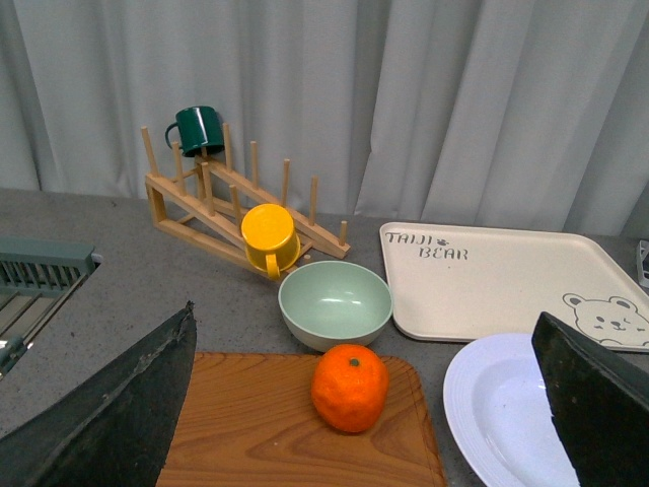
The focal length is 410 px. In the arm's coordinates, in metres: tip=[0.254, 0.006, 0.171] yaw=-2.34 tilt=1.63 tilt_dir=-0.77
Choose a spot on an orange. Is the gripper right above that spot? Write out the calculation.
Orange: at (350, 383)
Spot straight below the gripper: below the picture
Gap right in the picture ≈ 0.020 m
Gap up in the picture ≈ 0.182 m
Picture right, in the arm's axes = (cos(yaw), sin(yaw)) = (cos(-2.34), sin(-2.34)) = (-0.696, -0.718)
Picture up, in the arm's axes = (-sin(yaw), cos(yaw)) = (0.718, -0.696)
Move = gap right × picture right + gap up × picture up = 0.020 × (-0.696, -0.718) + 0.182 × (0.718, -0.696) = (0.117, -0.141) m
Target = tip + move = (0.254, 0.006) + (0.117, -0.141) = (0.371, -0.135) m
Distance to move = √(0.117² + (-0.141)²) = 0.183 m
Lined up (within 0.02 m)? 0.183 ≥ 0.02, so no
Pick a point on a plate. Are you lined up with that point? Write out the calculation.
Plate: at (497, 406)
Spot straight below the gripper: below the picture
Gap right in the picture ≈ 0.180 m
Gap up in the picture ≈ 0.221 m
Picture right, in the arm's axes = (cos(yaw), sin(yaw)) = (cos(-2.34), sin(-2.34)) = (-0.696, -0.718)
Picture up, in the arm's axes = (-sin(yaw), cos(yaw)) = (0.718, -0.696)
Move = gap right × picture right + gap up × picture up = 0.180 × (-0.696, -0.718) + 0.221 × (0.718, -0.696) = (0.033, -0.283) m
Target = tip + move = (0.254, 0.006) + (0.033, -0.283) = (0.287, -0.277) m
Distance to move = √(0.033² + (-0.283)²) = 0.285 m
Lined up (within 0.02 m)? 0.285 ≥ 0.02, so no
